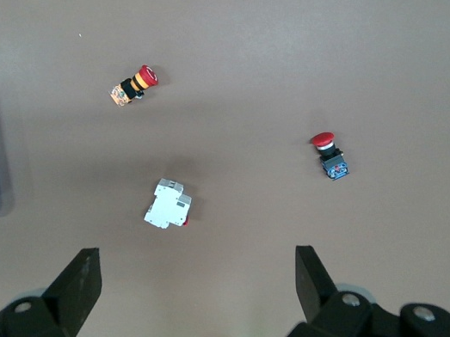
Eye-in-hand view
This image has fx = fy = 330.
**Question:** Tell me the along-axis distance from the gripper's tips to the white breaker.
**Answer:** 40.7 centimeters

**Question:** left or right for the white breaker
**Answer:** left

